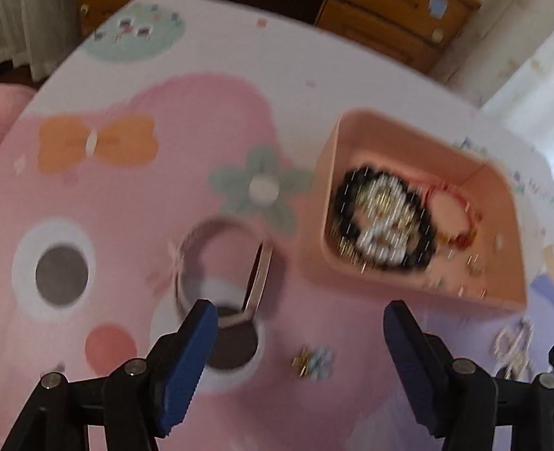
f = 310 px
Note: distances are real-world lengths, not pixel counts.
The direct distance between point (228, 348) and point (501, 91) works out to 579 mm.
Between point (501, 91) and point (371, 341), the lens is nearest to point (371, 341).
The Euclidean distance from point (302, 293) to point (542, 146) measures 525 mm.
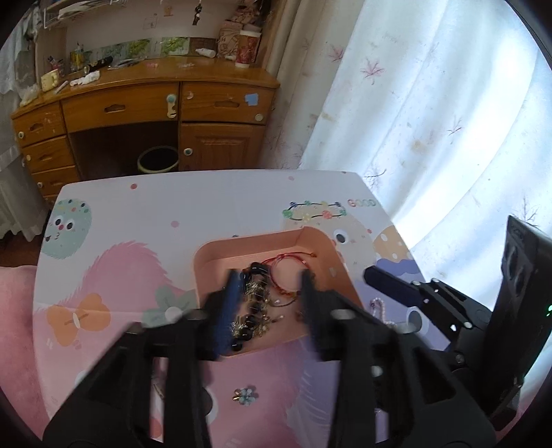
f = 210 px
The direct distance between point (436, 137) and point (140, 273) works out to 514 mm.
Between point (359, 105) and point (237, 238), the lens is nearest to point (237, 238).
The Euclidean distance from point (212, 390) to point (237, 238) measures 181 mm.
